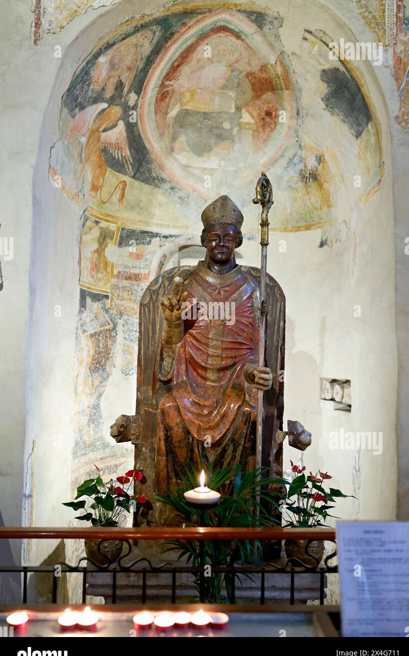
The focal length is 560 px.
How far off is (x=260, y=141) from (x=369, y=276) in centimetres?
265

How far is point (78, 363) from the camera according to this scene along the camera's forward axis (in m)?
6.94

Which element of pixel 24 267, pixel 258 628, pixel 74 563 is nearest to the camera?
pixel 258 628

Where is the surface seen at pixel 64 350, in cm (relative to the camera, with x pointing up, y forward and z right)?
(-25, 640, -160)

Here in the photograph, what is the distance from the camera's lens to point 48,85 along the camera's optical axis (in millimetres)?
5116

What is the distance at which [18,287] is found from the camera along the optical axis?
4919 mm

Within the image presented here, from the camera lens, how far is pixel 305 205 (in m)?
7.73

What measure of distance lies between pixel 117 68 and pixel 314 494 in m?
5.00

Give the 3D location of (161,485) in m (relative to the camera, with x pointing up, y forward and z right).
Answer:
(-1.33, 4.74, -0.36)

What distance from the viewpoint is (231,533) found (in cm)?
259

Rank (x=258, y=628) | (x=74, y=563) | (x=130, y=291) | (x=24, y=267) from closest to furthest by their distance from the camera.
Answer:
(x=258, y=628) < (x=24, y=267) < (x=74, y=563) < (x=130, y=291)

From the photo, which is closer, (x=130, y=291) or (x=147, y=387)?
(x=147, y=387)

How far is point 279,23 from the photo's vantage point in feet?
20.4

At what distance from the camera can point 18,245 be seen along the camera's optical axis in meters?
4.94

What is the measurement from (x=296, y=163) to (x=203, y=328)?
11.7 ft

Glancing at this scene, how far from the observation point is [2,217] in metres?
4.95

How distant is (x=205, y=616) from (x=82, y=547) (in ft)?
17.0

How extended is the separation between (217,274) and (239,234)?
434mm

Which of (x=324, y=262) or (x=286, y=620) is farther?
(x=324, y=262)

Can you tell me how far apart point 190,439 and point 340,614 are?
2603 mm

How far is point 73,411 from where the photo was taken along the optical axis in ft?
22.2

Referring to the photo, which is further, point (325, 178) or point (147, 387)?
point (325, 178)

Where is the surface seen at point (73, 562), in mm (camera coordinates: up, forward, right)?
(-2817, 6707, -1575)
